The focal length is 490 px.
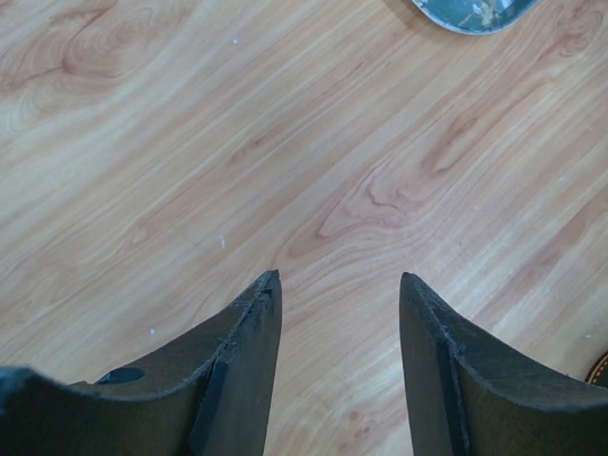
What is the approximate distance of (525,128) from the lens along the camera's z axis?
1.019ft

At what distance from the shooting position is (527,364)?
80 millimetres

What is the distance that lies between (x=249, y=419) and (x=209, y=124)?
0.232 m

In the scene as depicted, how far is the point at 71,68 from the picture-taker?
29.9 centimetres

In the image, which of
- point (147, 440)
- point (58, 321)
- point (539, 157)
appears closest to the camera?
point (147, 440)

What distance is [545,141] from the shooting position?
1.018 feet

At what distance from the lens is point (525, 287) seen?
30.0 cm

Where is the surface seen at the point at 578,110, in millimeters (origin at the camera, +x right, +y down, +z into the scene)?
(186, -80, 314)

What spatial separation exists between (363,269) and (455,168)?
3.45 inches

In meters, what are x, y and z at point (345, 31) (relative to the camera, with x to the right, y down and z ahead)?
(0.027, -0.127, 0.311)

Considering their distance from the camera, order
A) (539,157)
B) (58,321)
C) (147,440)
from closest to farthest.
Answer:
(147,440)
(58,321)
(539,157)

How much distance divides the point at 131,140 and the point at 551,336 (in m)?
0.286

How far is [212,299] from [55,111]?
0.472 feet

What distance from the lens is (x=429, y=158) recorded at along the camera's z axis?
0.305m

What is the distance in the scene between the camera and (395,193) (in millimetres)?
302

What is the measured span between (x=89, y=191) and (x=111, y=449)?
272mm

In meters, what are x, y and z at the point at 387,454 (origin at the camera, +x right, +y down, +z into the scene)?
(0.050, 0.134, 0.286)

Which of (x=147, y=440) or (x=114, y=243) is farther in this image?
(x=114, y=243)

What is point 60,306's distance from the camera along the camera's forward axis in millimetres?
286

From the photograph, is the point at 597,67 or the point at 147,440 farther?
the point at 597,67

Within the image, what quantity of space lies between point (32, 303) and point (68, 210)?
5.5 cm

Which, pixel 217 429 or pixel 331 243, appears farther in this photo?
pixel 331 243

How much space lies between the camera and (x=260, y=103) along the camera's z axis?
30.3 centimetres
